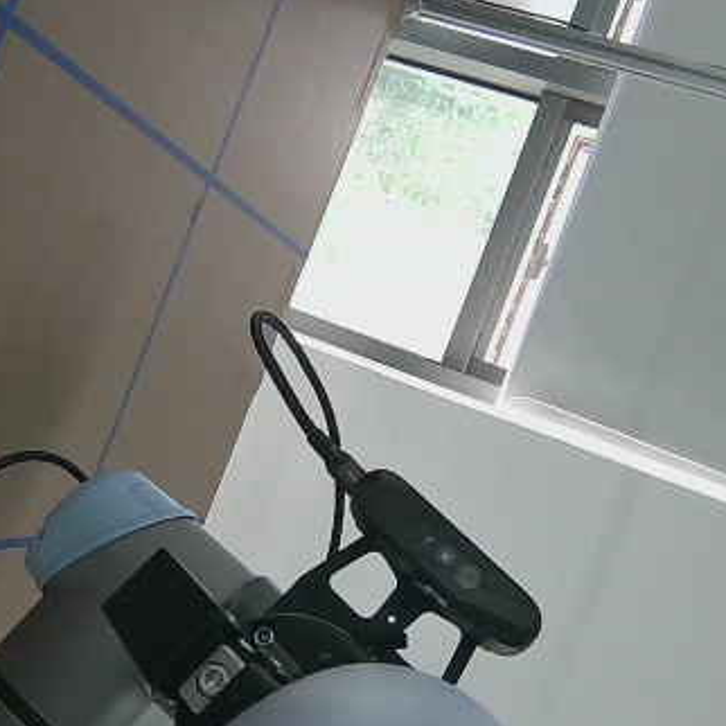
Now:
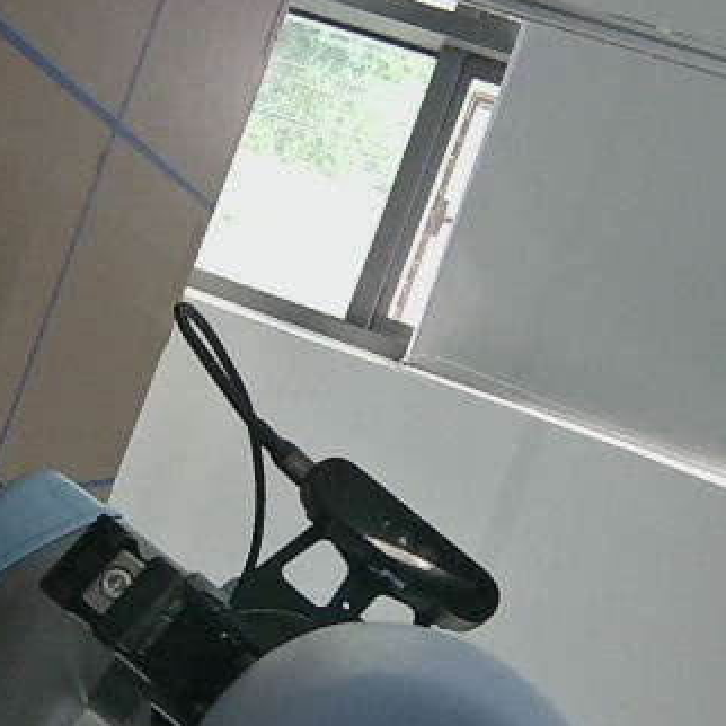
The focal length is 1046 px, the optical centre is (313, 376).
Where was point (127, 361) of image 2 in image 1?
[218, 405]
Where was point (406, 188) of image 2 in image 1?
[506, 230]
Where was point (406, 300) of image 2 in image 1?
[505, 344]
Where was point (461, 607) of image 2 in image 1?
moved
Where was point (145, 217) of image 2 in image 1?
[237, 266]
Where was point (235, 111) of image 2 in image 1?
[329, 162]
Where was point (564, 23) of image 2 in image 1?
[659, 73]
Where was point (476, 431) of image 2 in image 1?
[573, 479]
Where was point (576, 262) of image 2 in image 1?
[678, 309]
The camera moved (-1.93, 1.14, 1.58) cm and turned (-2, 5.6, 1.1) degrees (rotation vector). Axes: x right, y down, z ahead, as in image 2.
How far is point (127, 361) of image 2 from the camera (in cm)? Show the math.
Same point in image 1: (218, 405)
Lens distortion: small
Corrected for the turn = (218, 405) rotated by (2, -5.6, -1.1) degrees = (114, 371)
Parallax in x = 114 - 127 = -13 px
Pixels from centre = 114 - 313 = -199 px
Depth = (focal length × move right - pixels from centre × move ahead) / parallax = (1046 × (-1.93) - (-199) × 1.58) / (-13) = (-2018.78 - (-314.42)) / (-13) = -1704.36 / (-13) = 131.1 cm
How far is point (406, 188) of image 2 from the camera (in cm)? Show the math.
Same point in image 1: (506, 230)
Lens distortion: small
Corrected for the turn = (506, 230) rotated by (2, -5.6, -1.1) degrees = (399, 192)
Parallax in x = 399 - 406 = -7 px, too small to triangulate
Depth by eye ≈ 283.4 cm
